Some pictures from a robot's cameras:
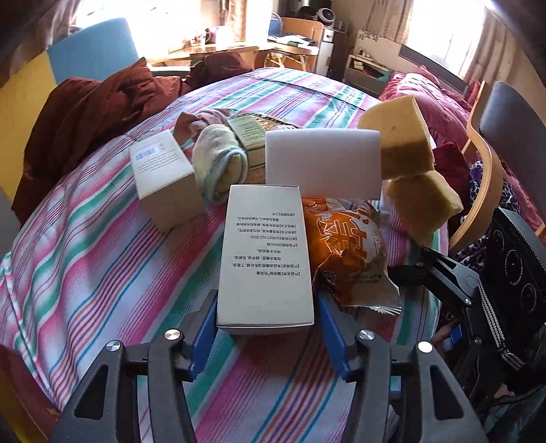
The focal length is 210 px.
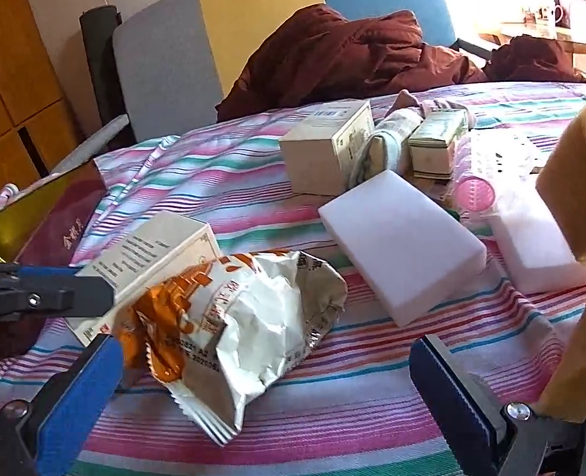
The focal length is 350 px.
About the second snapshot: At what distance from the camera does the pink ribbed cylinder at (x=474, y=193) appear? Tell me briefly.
Somewhere near 18.4 centimetres.
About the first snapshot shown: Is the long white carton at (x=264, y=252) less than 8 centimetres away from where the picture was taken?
no
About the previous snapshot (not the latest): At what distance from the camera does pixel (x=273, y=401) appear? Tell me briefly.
Roughly 11.2 centimetres.
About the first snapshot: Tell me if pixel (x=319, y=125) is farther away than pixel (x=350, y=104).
no
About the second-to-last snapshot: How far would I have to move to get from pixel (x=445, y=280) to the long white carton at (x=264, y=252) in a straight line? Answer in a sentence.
I get 15.7 centimetres.
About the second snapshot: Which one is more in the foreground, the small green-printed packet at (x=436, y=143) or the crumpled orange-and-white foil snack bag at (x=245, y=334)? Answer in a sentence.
The closer one is the crumpled orange-and-white foil snack bag.
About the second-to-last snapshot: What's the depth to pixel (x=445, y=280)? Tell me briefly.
Close to 13.0 centimetres.
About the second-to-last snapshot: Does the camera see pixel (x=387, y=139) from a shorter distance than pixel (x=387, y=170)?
yes
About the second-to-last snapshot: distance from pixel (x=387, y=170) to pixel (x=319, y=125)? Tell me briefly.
About 18.0 centimetres, straight-line.
